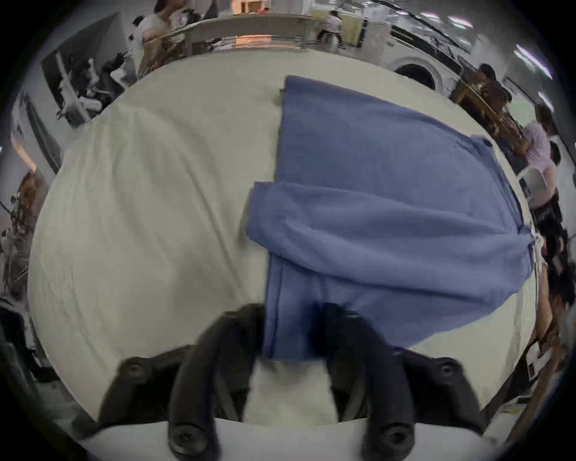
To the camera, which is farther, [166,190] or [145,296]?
[166,190]

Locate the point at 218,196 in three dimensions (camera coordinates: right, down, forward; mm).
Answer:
(-57, -28, 131)

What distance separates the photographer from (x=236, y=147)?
151mm

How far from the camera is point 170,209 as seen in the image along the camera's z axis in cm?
12.5

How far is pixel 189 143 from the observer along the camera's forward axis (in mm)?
153

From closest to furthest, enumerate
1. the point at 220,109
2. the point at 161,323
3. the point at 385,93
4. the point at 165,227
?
the point at 161,323 → the point at 165,227 → the point at 220,109 → the point at 385,93

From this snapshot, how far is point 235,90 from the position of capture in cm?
20.5

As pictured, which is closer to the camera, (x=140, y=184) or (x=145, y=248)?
(x=145, y=248)

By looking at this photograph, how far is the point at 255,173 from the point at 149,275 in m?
0.126

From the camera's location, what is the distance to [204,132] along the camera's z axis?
0.526 ft

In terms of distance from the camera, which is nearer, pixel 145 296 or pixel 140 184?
pixel 145 296

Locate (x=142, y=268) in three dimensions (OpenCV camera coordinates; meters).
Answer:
(-0.122, 0.031, 0.107)

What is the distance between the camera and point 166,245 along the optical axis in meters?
0.115

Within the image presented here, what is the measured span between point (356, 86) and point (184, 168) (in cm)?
34.8

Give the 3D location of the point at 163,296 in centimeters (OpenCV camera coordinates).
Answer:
(-9.7, 5.1, 10.3)

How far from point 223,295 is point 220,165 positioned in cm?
11.2

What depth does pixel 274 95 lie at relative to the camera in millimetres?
197

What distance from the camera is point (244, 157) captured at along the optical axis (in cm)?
14.7

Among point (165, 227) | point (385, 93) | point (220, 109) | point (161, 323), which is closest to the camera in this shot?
point (161, 323)

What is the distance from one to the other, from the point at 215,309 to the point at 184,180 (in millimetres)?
116

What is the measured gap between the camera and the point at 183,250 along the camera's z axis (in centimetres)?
11.5

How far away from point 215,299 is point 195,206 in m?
0.075

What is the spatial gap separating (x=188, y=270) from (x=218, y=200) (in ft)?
0.196
